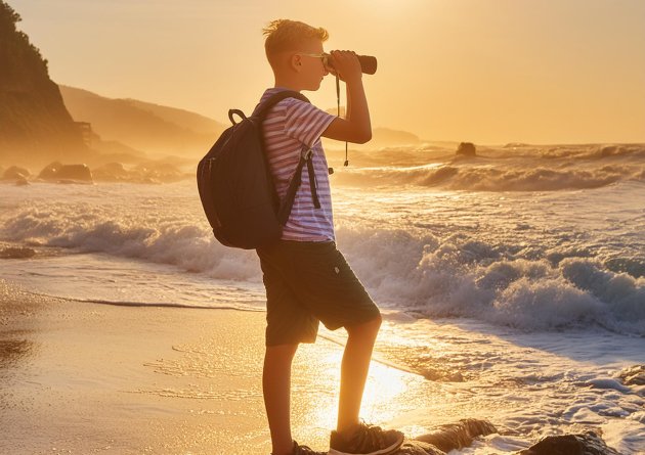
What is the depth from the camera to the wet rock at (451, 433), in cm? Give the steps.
Opposite edges: (423, 442), (490, 422)
Physical size across the line of sight ≈ 33.7 cm
Size in the image = sqrt((490 - 423)^2 + (442 - 422)^2) = 70 px
Focal length ≈ 880 px
Depth = focal length * physical size / size in the image = 880 * 33.7 / 70 = 423.7 cm
